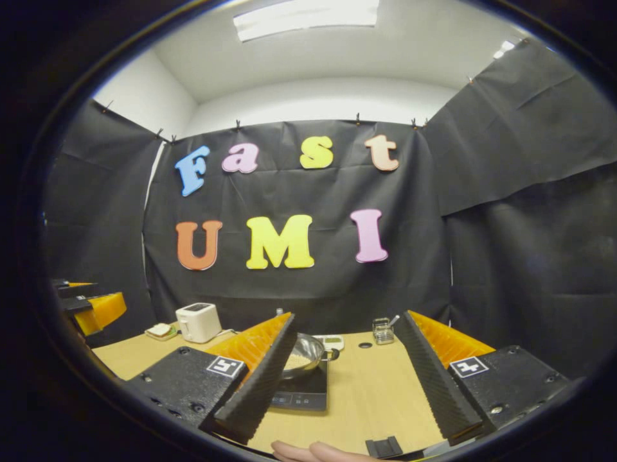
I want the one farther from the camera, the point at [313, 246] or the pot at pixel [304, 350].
the point at [313, 246]

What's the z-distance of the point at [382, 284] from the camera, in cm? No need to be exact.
Estimated at 95 cm.

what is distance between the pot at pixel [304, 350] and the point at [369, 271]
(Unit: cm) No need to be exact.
Approximately 58 cm.

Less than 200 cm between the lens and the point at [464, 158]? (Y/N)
Y

